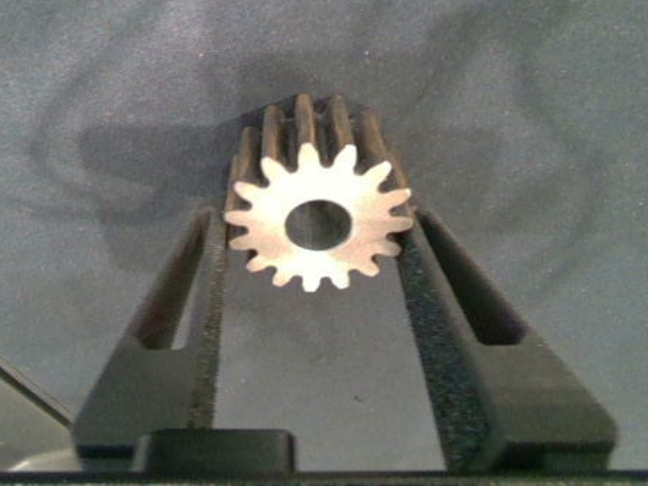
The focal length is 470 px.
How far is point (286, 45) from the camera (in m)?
0.11
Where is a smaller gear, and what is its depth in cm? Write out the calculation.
Location: (313, 219)
Opposite edges: (307, 95), (325, 277)
Span in pixels = sqrt((325 - 307)**2 + (277 - 95)**2) = 183 px
Physical span ~ 4.4 cm
Distance = focal length * physical span / span in pixels = 470 * 4.4 / 183 = 11.3 cm
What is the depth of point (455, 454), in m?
0.08
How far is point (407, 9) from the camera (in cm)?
10.0
